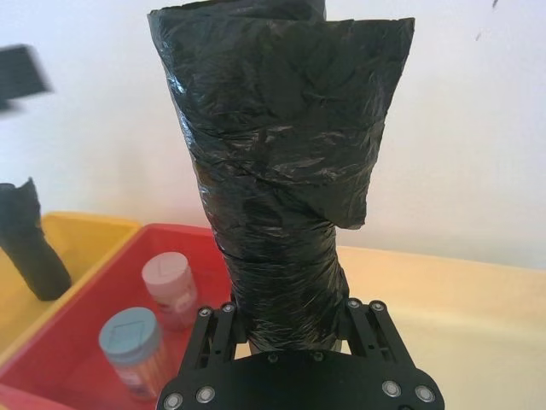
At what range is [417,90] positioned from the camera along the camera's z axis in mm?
327

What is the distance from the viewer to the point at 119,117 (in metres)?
0.459

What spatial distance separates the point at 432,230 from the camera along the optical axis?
404 millimetres

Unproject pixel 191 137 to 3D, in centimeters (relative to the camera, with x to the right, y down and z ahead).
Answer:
(-2.3, -1.9, 9.3)

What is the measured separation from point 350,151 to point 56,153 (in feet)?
1.891

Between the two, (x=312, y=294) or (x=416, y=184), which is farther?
(x=416, y=184)

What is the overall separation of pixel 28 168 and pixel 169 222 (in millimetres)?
272

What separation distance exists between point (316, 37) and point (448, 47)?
28.6cm

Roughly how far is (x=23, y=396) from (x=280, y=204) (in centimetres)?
30.9

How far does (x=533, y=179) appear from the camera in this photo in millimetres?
333

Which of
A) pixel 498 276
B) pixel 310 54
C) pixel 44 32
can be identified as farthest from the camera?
pixel 44 32

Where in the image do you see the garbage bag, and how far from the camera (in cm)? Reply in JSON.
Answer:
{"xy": [281, 178], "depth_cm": 9.6}

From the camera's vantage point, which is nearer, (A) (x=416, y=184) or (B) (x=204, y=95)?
(B) (x=204, y=95)

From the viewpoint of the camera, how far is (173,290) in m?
0.355

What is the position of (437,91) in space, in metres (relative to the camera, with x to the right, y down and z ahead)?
(0.157, -0.109, 0.321)

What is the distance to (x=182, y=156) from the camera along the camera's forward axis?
1.517 ft

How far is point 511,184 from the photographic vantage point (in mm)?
343

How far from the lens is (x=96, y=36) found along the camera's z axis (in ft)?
1.326
